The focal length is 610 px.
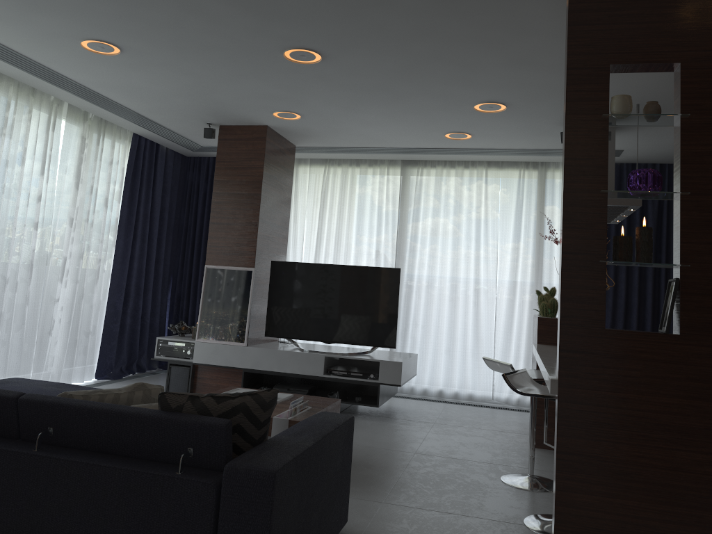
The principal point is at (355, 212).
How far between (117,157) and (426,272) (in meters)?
3.47

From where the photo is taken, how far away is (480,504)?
3.22 metres

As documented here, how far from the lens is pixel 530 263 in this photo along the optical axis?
21.3ft

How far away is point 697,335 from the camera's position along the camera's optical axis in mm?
2406

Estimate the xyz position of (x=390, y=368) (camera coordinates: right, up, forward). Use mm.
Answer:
(288, -1304, 5134)

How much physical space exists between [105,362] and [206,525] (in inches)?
191

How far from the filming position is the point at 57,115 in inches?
215

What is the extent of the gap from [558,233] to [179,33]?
439 cm

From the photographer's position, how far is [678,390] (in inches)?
94.3

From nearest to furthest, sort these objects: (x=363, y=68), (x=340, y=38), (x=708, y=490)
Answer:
(x=708, y=490) < (x=340, y=38) < (x=363, y=68)

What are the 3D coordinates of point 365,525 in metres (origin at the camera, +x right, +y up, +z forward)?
(0.04, -1.44, 2.82)

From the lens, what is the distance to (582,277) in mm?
2540

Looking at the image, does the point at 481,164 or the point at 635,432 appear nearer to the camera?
the point at 635,432

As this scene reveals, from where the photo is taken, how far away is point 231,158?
19.1 ft

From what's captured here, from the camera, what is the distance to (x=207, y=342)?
5.57m

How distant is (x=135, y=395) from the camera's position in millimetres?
2358

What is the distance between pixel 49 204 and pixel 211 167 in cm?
229

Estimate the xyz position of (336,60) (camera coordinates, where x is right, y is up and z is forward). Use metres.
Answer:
(-0.13, 1.00, 4.04)

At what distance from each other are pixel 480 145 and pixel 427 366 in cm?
241

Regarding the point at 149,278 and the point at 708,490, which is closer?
the point at 708,490

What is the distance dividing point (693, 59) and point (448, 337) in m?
4.47

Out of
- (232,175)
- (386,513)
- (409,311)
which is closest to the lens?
(386,513)

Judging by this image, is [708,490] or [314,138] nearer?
[708,490]
